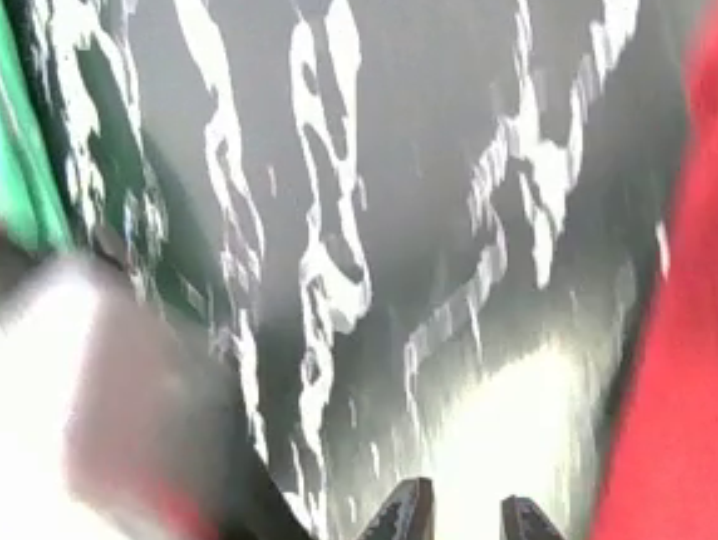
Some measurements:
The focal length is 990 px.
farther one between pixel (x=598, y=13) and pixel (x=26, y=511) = pixel (x=598, y=13)
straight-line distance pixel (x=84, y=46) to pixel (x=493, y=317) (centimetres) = 18.9
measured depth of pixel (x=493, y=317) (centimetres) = 22.9
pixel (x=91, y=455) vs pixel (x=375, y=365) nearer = pixel (x=91, y=455)
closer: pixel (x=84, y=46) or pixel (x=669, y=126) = pixel (x=669, y=126)
